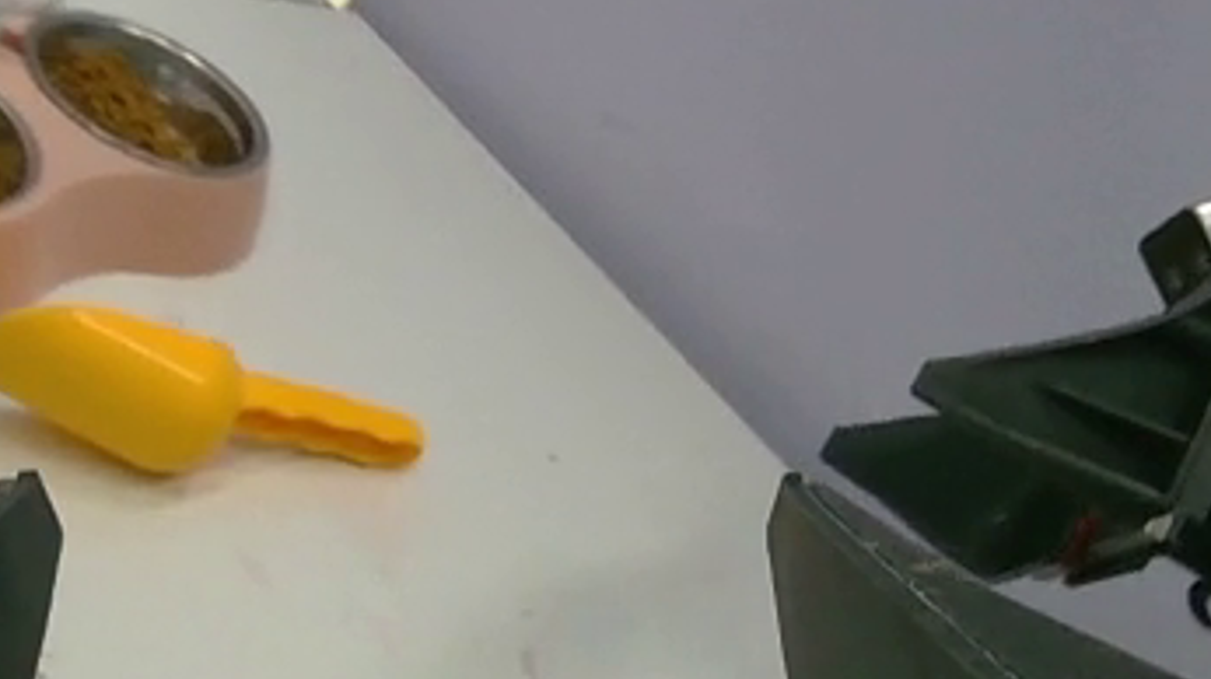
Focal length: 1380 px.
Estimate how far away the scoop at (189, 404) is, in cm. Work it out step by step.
Physical size ≈ 5.7 cm
Opposite edges: (168, 474), (209, 340)
Size in pixels = sqrt((209 - 168)^2 + (474 - 340)^2) = 140 px
Distance from the camera = focal length * physical size / size in pixels = 1380 * 5.7 / 140 = 56.2 cm
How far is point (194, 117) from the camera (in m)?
0.735
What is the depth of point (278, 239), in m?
0.754
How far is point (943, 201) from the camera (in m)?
0.869
